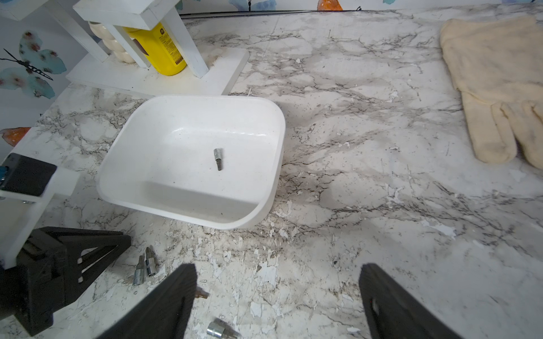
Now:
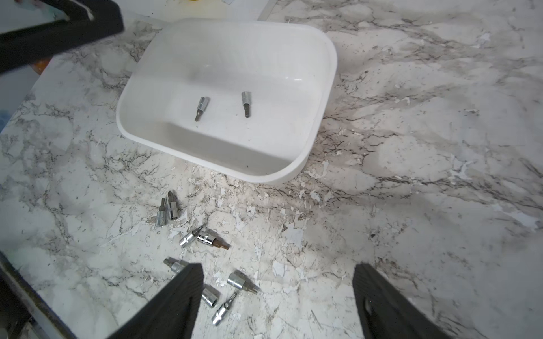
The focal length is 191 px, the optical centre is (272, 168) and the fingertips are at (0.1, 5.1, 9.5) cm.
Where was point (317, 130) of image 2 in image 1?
[278, 175]
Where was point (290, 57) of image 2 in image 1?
[251, 119]
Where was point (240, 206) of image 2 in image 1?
[217, 252]
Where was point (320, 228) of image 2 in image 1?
[291, 263]
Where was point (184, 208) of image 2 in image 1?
[162, 263]
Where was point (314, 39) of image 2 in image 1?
[267, 107]
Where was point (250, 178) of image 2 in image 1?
[223, 225]
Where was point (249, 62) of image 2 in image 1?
[218, 124]
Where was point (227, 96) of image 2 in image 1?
[201, 153]
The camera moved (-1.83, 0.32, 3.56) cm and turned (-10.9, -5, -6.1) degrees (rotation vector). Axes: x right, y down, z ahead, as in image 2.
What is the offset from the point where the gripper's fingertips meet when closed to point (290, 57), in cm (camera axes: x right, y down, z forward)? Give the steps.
Match in image 1: (251, 119)
Lens distortion: small, but non-square pixels can throw off triangulation
Depth: about 23.1 cm
Right of the camera: about 2.1 cm
Down from the camera: about -12.6 cm
From the fingertips = (right, down, depth) - fingertips = (2.1, -12.6, 23.1) - (0.1, 5.1, 9.5) = (2.0, -17.7, 13.6) cm
If I closed now, would that point be between the fingertips? no
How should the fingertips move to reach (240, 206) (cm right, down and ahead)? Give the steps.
Match in image 1: (217, 252)
Lens distortion: small
With the camera's turn undone = (217, 252) rotated by (10.9, 5, 6.1) degrees = (231, 205)
Parallax in x = 231 - 240 = -9 px, too small to triangulate
Depth: about 23.0 cm
Right of the camera: about -3.8 cm
Down from the camera: about 4.3 cm
From the fingertips = (right, down, depth) - fingertips = (-3.8, 4.3, 23.0) - (0.1, 5.1, 9.5) = (-3.9, -0.8, 13.5) cm
If I closed now, would that point be between the fingertips? no
